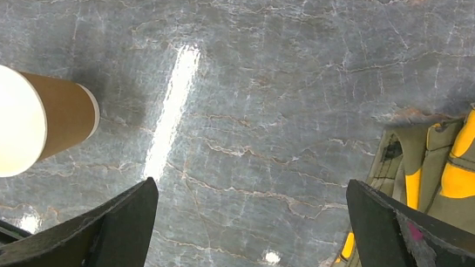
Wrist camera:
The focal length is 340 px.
The distance from the gripper fingertips to the camouflage bag near (463, 171) is what?
approx. 0.193 metres
